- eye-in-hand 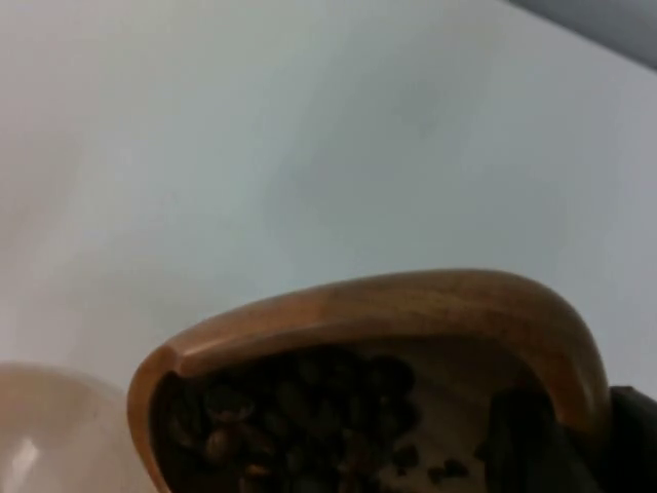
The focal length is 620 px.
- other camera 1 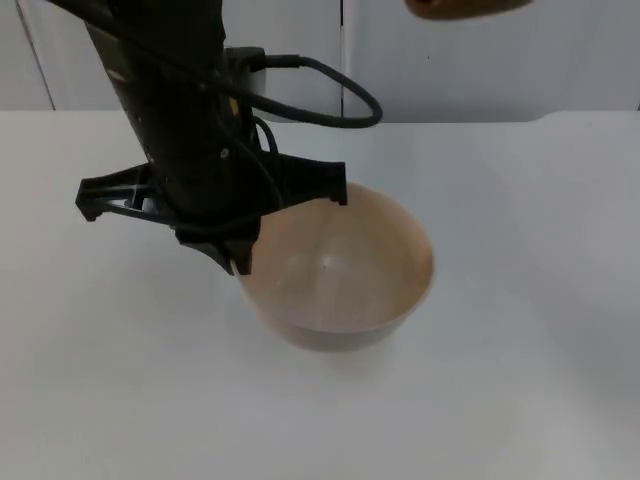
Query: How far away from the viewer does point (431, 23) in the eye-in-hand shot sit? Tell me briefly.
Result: Along the camera's viewing axis, point (431, 23) in the eye-in-hand shot is 0.427 metres out.
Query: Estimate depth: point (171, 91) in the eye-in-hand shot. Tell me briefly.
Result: Point (171, 91) in the eye-in-hand shot lies at roughly 0.422 metres from the camera.
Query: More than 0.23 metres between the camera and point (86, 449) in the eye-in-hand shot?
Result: Yes.
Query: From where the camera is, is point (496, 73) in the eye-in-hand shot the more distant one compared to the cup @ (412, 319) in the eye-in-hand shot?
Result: Yes.
